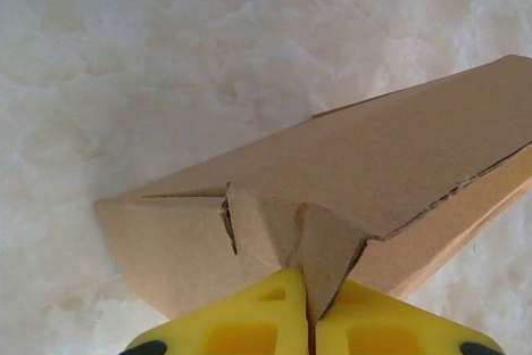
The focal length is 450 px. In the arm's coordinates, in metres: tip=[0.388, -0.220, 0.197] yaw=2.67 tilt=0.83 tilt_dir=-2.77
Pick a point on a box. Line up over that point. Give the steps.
Box: at (329, 254)
Where the gripper would land: (218, 264)
Error right in the image ≈ -0.005 m (measured parallel to the ground, though from here the point appears right of the landing spot)
Error up in the image ≈ 0.010 m
Image right, in the arm's axes = (cos(yaw), sin(yaw)) = (cos(2.67), sin(2.67)) = (-0.891, 0.454)
Image up, in the arm's axes = (-sin(yaw), cos(yaw)) = (-0.454, -0.891)
Move = error right * image right + error up * image up = -0.005 * (-0.891, 0.454) + 0.010 * (-0.454, -0.891) = (0.000, -0.011) m
Target = tip + move = (0.388, -0.220) + (0.000, -0.011) = (0.388, -0.231) m
Length of the move = sqrt(0.000^2 + (-0.011)^2) = 0.011 m
Lined up already (within 0.02 m)? 0.011 < 0.02, so yes
